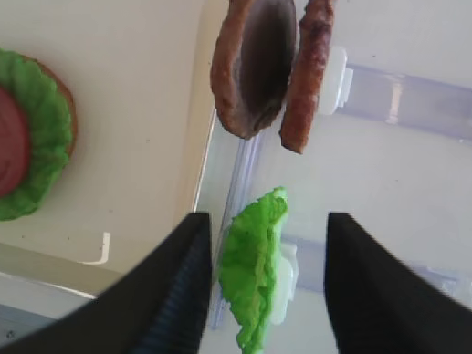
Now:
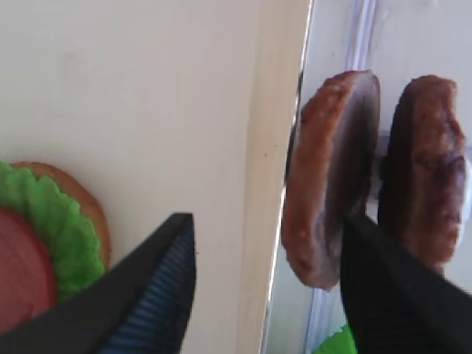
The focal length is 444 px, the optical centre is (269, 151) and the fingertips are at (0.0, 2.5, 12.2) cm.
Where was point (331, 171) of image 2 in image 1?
[246, 32]
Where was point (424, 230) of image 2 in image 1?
[303, 71]
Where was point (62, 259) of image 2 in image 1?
[37, 130]
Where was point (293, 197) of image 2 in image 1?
[220, 48]
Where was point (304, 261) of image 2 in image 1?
[225, 99]
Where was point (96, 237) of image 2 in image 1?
[68, 112]
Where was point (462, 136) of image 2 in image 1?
[332, 15]
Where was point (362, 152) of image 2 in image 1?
[278, 51]
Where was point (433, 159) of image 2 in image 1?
[310, 23]
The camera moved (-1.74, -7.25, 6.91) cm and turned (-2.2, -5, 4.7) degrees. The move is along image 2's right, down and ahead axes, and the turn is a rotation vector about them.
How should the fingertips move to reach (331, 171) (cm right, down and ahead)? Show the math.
Same point in image 1: (246, 32)
Lens distortion: small
Without the rotation = (246, 32) rotated by (2.2, 5, -4.7) degrees = (274, 14)
Shift in y = 14 − 171 = -157 px
Pixels from centre = 14 − 151 = -137 px
Depth = (focal length × move down − pixels from centre × move ahead) / shift = (444 × (-7.25) − (-137) × 6.91) / (-157) = (-3219 − (-946.67)) / (-157) = -2272.33 / (-157) = 14.5 cm
Right of the camera = (x − centre x) × depth / focal length = (331 − 269) × 14.5 / 444 = 2.0 cm
Down from the camera = (y − centre y) × depth / focal length = (171 − 151) × 14.5 / 444 = 0.7 cm
Offset = (right, down, depth) − fingertips = (2.0, 0.7, 14.5) − (0.0, 2.5, 12.2) = (2.0, -1.8, 2.3) cm
If I closed now, would that point be between the fingertips? no
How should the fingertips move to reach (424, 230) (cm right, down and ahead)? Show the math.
Same point in image 1: (303, 71)
Lens distortion: small
Without the rotation = (303, 71) rotated by (2.2, 5, -4.7) degrees = (335, 48)
Shift in y = 48 − 230 = -182 px
Pixels from centre = 48 − 151 = -103 px
Depth = (focal length × move down − pixels from centre × move ahead) / shift = (444 × (-7.25) − (-103) × 6.91) / (-182) = (-3219 − (-711.73)) / (-182) = -2507.27 / (-182) = 13.8 cm
Right of the camera = (x − centre x) × depth / focal length = (424 − 269) × 13.8 / 444 = 4.8 cm
Down from the camera = (y − centre y) × depth / focal length = (230 − 151) × 13.8 / 444 = 2.5 cm
Offset = (right, down, depth) − fingertips = (4.8, 2.5, 13.8) − (0.0, 2.5, 12.2) = (4.8, 0.0, 1.6) cm
If I closed now, would that point be between the fingertips? maybe
